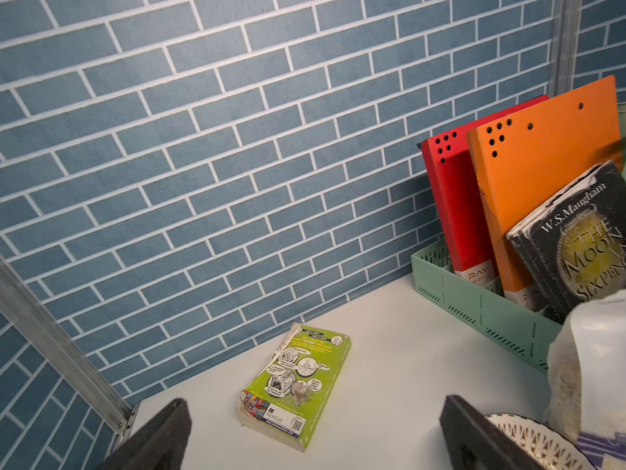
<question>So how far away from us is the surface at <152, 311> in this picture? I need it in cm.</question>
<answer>51.8 centimetres.</answer>
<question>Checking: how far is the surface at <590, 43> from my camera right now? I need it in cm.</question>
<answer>60.4 centimetres.</answer>
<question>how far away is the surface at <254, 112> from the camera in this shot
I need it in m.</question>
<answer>0.476 metres.</answer>
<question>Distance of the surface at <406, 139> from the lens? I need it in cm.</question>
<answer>57.7 centimetres.</answer>
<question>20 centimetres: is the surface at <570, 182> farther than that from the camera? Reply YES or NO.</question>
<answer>YES.</answer>
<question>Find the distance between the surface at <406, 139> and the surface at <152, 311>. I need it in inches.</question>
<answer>24.4 inches.</answer>
